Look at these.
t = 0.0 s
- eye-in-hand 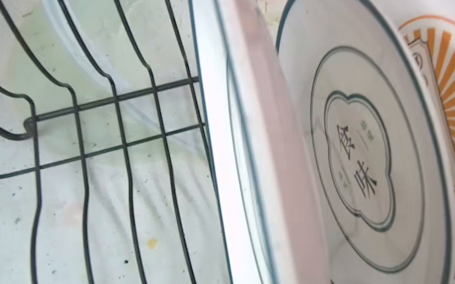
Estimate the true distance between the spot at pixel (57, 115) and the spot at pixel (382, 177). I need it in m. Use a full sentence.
Measured in 3D, the distance from the spot at pixel (57, 115) to the spot at pixel (382, 177) is 0.256 m.
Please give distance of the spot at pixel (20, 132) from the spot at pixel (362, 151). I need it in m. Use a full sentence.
From the spot at pixel (20, 132) to the spot at pixel (362, 151) it is 0.261 m.
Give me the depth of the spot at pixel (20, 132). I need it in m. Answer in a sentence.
The distance between the camera and the spot at pixel (20, 132) comes out to 0.326 m.
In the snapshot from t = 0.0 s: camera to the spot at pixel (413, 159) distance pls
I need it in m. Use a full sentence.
Seen from the camera, the spot at pixel (413, 159) lies at a depth of 0.138 m.
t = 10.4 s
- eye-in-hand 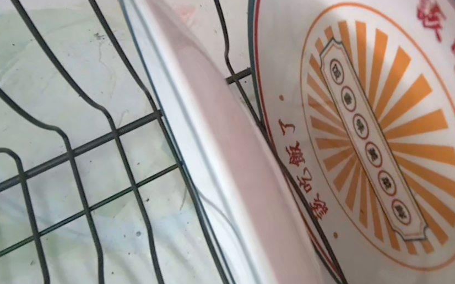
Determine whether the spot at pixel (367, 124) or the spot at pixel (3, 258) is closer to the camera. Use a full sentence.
Of the spot at pixel (3, 258) and the spot at pixel (367, 124), the one nearer the lens is the spot at pixel (367, 124).
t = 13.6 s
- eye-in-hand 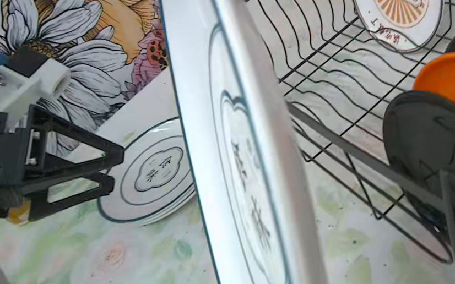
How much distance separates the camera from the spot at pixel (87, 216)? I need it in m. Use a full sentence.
The range from the camera to the spot at pixel (87, 216) is 0.631 m.
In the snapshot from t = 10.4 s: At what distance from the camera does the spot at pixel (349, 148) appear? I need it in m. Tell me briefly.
The spot at pixel (349, 148) sits 0.164 m from the camera.
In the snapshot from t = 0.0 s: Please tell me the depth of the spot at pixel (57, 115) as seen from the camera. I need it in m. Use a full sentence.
Looking through the camera, the spot at pixel (57, 115) is about 0.326 m away.
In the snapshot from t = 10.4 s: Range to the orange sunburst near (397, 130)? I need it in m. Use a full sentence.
From where the picture was taken, the orange sunburst near (397, 130) is about 0.124 m away.
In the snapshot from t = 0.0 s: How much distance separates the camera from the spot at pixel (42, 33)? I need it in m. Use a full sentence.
The distance from the camera to the spot at pixel (42, 33) is 0.356 m.
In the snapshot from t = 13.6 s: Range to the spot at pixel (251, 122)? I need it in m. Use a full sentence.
The photo places the spot at pixel (251, 122) at a depth of 0.067 m.
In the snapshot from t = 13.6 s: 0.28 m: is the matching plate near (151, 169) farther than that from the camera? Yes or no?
yes
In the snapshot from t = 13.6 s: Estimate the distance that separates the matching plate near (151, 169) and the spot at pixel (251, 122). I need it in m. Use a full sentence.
The distance of the matching plate near (151, 169) from the spot at pixel (251, 122) is about 0.532 m.
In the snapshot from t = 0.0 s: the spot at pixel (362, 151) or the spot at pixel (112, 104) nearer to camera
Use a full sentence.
Between the spot at pixel (362, 151) and the spot at pixel (112, 104), the one that comes first in depth is the spot at pixel (362, 151).
